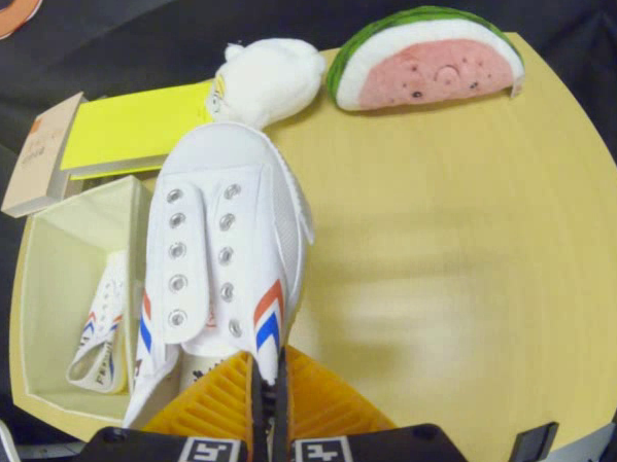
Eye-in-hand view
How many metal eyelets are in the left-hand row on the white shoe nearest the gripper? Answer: Five eyelets.
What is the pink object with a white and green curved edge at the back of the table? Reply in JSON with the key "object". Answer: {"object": "watermelon-slice plush cushion"}
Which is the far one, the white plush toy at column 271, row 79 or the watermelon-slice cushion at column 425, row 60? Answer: The white plush toy is farther.
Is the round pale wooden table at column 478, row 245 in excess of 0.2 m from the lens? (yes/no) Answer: Yes.
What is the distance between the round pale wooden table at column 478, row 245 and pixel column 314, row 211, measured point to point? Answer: Roughly 0.213 m in a straight line.
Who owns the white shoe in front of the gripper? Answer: Can't tell from the photo.
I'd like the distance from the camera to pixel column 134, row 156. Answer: About 0.430 m from the camera.
